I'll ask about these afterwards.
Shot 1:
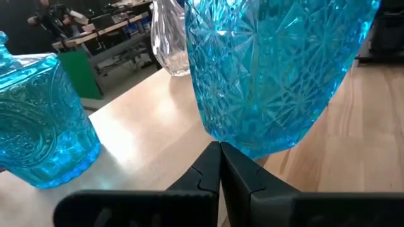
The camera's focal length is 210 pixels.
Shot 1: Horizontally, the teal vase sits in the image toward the left.
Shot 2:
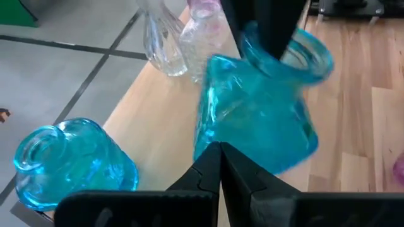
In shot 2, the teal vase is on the left.
